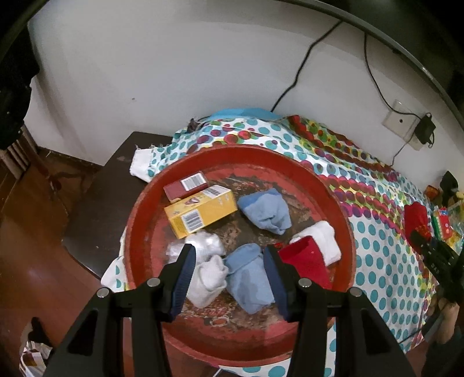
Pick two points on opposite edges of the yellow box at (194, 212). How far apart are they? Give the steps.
True span ≈ 8.6 cm
Endpoints: (170, 224), (232, 195)
Apparent span = √((232 − 170)² + (224 − 195)²) = 68 px
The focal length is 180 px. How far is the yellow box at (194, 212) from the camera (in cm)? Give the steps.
Distance from the camera = focal length × true span / apparent span = 180 × 8.6 / 68 = 22.8 cm
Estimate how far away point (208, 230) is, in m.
0.254
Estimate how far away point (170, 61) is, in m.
0.343
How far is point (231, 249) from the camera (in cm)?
24.3
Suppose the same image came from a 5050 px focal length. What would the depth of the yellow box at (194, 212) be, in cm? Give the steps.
Distance from the camera = focal length × true span / apparent span = 5050 × 8.6 / 68 = 638.7 cm
